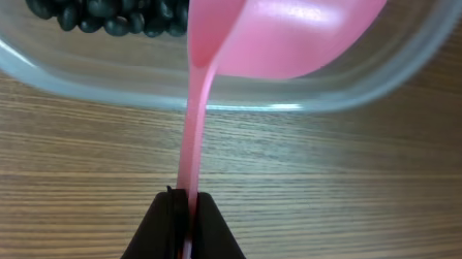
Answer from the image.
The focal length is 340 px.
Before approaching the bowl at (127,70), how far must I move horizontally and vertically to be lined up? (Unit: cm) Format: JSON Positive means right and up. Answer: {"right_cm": -3.1, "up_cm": 0.3}
